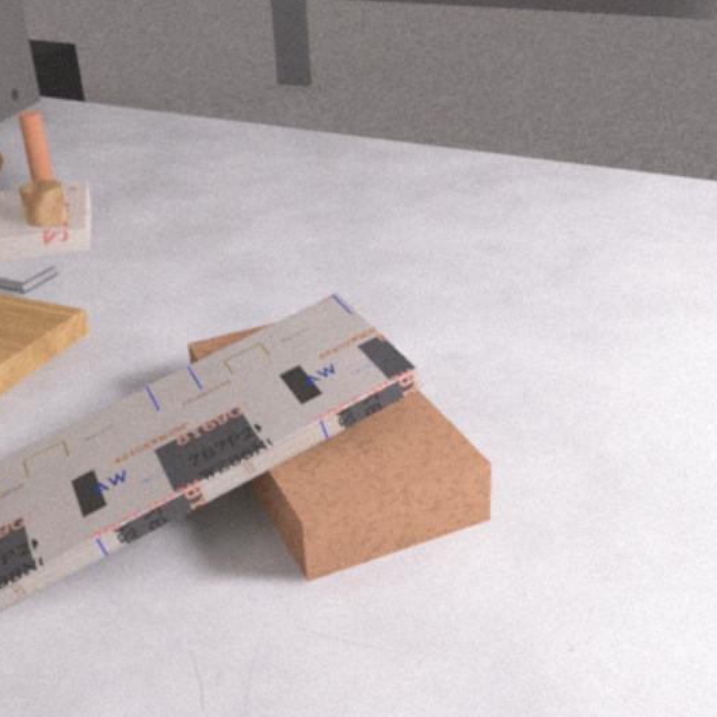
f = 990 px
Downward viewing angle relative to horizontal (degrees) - 29 degrees
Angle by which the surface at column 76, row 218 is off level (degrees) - 0 degrees
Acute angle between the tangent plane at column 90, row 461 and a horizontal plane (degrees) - 15 degrees
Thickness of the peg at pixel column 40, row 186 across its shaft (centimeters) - 2.3 cm
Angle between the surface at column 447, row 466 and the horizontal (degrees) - 0 degrees
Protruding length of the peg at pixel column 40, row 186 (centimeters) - 2.0 cm
